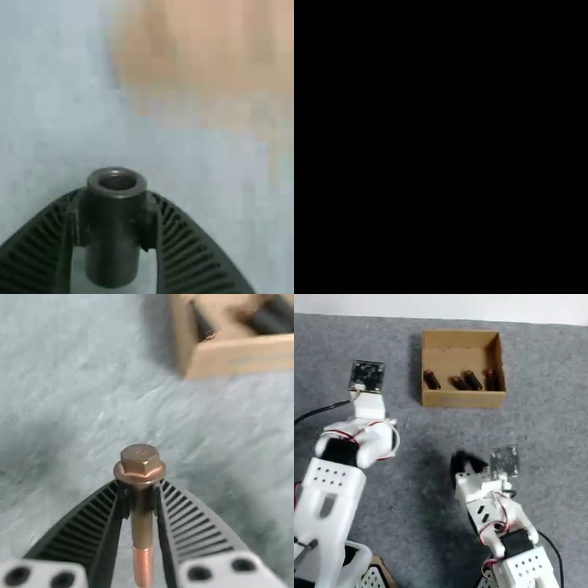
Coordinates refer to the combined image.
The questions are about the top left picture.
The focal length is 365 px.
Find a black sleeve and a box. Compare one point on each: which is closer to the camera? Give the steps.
Black sleeve: pixel (113, 235), depth ≈ 11.3 cm
Box: pixel (239, 24), depth ≈ 31.3 cm
Depths: 11.3 < 31.3
Closer to the camera: black sleeve
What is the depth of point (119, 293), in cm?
18.3
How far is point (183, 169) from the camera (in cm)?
22.8
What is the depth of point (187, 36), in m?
0.314
